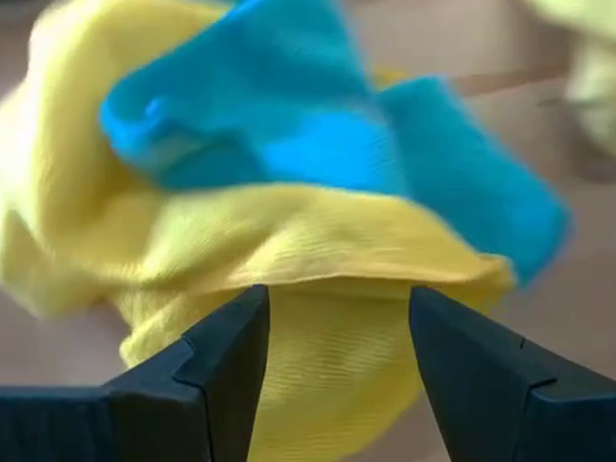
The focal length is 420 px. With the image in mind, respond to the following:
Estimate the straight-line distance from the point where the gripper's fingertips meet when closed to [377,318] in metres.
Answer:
0.037

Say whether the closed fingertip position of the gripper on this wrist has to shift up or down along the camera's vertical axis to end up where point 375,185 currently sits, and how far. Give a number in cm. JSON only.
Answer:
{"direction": "up", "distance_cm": 3.6}

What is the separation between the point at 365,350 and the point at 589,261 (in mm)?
132

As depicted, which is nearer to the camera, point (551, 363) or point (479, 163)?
point (551, 363)

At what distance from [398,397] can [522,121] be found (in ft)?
0.476

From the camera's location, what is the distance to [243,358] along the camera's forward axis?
7.7 centimetres

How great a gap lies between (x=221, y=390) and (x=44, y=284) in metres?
0.116

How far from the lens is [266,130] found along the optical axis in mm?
149

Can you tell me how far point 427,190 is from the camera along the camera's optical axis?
0.169 meters

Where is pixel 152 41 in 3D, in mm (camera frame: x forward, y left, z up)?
(139, 52, 63)

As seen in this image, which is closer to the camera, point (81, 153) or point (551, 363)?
point (551, 363)

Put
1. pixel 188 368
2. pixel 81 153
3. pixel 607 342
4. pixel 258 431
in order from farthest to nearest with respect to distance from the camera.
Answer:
pixel 607 342 > pixel 258 431 > pixel 81 153 > pixel 188 368

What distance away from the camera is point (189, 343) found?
72mm

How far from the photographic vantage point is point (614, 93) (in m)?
0.174

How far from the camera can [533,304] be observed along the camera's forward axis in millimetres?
196

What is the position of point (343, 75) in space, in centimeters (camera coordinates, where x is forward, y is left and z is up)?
(15.8, -1.3, 5.9)

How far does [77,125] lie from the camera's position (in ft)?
0.421

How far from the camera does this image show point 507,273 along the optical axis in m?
0.149

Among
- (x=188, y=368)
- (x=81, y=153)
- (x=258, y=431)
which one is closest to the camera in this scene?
(x=188, y=368)

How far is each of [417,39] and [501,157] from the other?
7.6 centimetres

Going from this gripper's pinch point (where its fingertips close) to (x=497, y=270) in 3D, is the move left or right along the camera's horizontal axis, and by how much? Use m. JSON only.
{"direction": "right", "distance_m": 0.057}

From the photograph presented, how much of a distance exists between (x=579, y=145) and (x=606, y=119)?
2.1 cm

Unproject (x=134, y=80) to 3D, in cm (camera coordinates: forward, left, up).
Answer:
(13.2, 5.5, 4.8)

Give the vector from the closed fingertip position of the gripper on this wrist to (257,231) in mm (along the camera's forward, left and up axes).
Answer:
(19, 25, 20)

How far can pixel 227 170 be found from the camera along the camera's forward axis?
0.138 metres

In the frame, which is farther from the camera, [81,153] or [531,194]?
[531,194]

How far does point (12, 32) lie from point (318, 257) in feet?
0.607
